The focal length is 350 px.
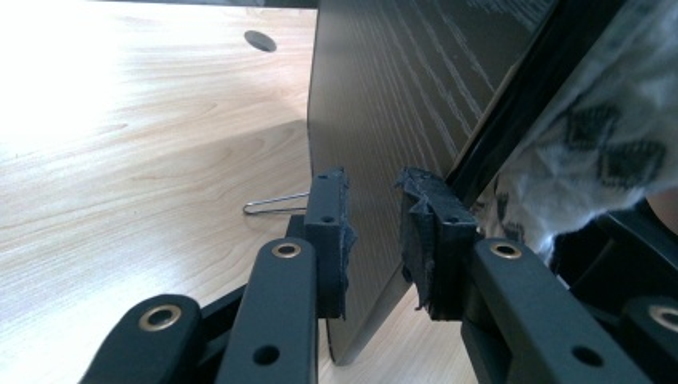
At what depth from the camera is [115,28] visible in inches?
15.15

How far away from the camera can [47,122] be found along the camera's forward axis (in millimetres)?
281

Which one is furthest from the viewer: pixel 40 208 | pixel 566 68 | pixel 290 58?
pixel 290 58

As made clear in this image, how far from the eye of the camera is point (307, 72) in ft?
1.71

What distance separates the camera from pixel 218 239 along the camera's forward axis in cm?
29.1

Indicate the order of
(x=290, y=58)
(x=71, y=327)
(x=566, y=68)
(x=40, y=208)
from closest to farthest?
1. (x=566, y=68)
2. (x=71, y=327)
3. (x=40, y=208)
4. (x=290, y=58)

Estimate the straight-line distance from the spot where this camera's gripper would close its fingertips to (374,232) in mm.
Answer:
70

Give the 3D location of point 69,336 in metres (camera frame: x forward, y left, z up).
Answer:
(0.208, 0.163, -0.087)

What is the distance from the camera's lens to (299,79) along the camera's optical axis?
497 millimetres

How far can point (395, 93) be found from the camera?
147 millimetres

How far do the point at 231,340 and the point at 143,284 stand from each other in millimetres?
230

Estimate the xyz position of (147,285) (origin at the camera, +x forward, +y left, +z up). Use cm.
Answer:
(24.4, 13.5, -6.6)

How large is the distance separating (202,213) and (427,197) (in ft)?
0.84

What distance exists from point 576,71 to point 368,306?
15.1 centimetres

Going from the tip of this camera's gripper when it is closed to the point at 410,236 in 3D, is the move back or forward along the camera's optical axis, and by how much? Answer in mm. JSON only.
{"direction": "back", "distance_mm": 22}

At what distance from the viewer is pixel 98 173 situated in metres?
0.28

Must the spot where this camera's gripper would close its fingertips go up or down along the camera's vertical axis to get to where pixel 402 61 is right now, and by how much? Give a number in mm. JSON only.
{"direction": "up", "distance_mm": 53}

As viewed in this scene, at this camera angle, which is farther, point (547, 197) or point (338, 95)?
point (338, 95)

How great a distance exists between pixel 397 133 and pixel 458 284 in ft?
0.26

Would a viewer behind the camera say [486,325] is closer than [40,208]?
Yes

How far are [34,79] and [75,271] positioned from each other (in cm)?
18.9

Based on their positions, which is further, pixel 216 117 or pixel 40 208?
pixel 216 117

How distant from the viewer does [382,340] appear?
30.8 cm

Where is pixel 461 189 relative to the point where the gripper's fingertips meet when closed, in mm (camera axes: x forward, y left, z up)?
(-23, -21, 3)

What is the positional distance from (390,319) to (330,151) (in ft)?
0.55

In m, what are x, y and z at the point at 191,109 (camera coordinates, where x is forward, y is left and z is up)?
(0.364, 0.156, 0.087)

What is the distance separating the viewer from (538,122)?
0.07m
